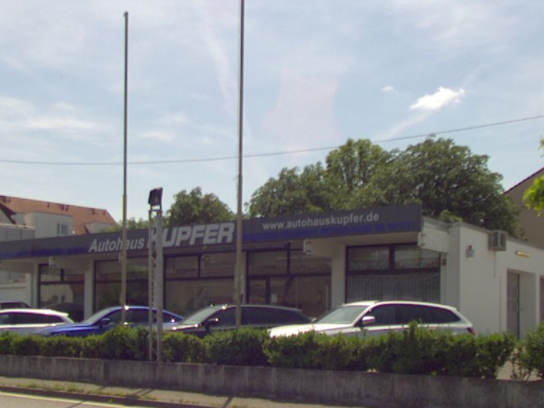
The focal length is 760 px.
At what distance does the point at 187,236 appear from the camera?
26.1 m

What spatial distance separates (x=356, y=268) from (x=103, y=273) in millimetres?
11965

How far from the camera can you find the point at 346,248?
25.6 metres

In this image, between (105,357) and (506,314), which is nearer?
(105,357)

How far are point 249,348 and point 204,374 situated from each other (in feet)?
2.96

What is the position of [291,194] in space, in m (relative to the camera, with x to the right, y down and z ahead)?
(1.27, -0.63, 54.28)

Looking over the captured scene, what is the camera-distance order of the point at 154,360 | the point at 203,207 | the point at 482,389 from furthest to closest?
the point at 203,207 > the point at 154,360 > the point at 482,389

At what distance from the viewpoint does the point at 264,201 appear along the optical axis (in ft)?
175

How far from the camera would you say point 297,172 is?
5477cm

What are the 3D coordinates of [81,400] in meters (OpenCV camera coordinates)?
(-3.14, 3.13, 12.09)

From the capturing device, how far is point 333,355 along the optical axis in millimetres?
11038

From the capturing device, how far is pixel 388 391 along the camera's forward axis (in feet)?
34.0

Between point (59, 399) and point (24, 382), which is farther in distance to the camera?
point (24, 382)

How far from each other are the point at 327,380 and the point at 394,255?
46.2ft

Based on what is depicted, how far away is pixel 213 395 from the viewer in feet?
39.8

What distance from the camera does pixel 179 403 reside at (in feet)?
35.5

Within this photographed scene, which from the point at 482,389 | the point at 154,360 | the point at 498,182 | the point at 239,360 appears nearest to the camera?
the point at 482,389

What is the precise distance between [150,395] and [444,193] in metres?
40.2

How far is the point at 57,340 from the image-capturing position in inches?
600

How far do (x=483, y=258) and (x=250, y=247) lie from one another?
24.2ft

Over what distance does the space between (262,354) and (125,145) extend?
17.7 ft

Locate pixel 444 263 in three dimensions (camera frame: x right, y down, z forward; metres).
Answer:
(5.09, 1.78, 23.48)
